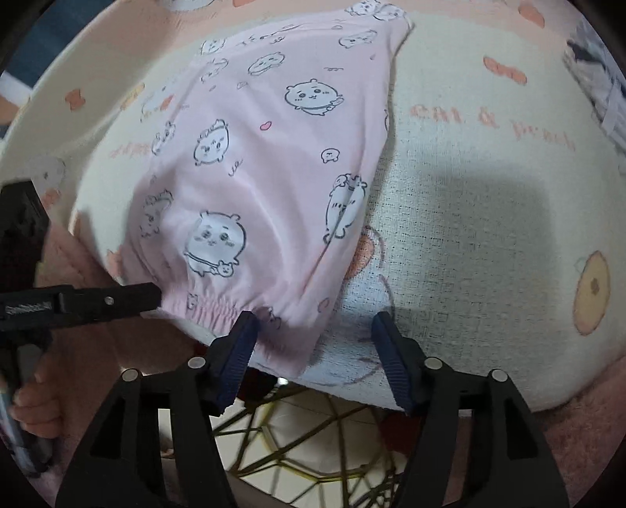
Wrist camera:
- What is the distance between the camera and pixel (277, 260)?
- Around 5.2 in.
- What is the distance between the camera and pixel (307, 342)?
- Around 4.9 in.
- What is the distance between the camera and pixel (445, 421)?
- Around 2.0 in.
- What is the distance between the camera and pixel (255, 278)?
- Around 5.2 in.
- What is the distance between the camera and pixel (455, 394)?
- Around 2.4 in.
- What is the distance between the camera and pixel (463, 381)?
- Around 2.6 in.
